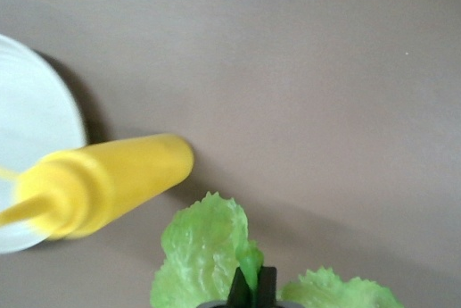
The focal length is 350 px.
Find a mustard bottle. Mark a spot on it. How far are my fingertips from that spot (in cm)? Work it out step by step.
Where the fingertips would meet: at (257, 288), depth ~ 16.4 cm
Mustard bottle: at (75, 192), depth ~ 16.5 cm
Ahead = object depth - fingertip depth = 16.5 - 16.4 = 0.1 cm
Right of the fingertips ~ -8.8 cm
Down from the fingertips ~ -4.6 cm
Straight-line distance = sqrt(ahead**2 + right**2 + down**2) = sqrt(0.1**2 + (-8.8)**2 + (-4.6)**2) = 9.9 cm
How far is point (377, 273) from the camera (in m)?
0.305
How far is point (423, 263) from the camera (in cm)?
30.2
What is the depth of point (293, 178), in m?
0.300
